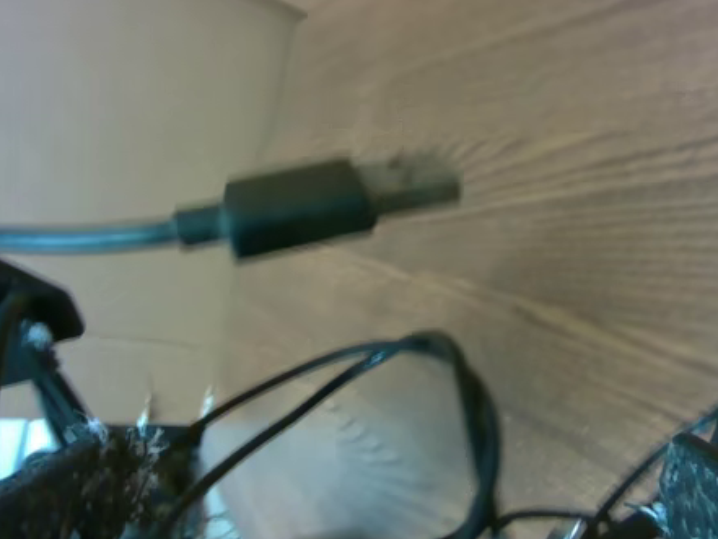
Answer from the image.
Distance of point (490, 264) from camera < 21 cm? No.
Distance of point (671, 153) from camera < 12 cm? No.
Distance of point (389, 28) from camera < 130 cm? Yes.
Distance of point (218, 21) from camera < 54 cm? No.
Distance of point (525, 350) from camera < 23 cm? No.
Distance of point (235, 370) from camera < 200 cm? Yes.
